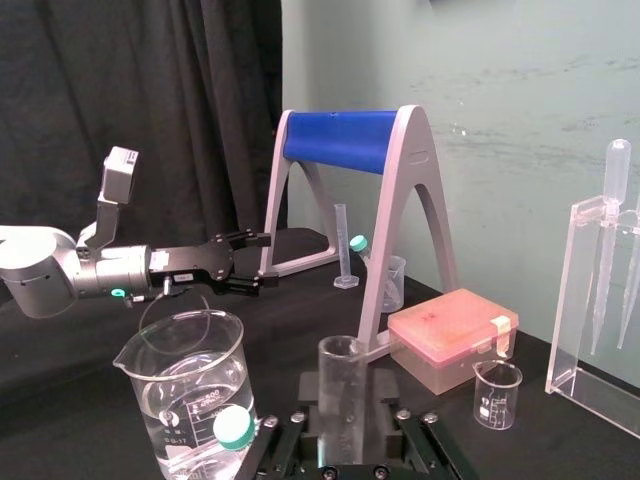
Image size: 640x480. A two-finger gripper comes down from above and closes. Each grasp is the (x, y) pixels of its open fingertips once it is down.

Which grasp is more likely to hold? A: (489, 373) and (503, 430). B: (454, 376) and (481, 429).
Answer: A

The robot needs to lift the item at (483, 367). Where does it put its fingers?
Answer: [[459, 391], [532, 407]]

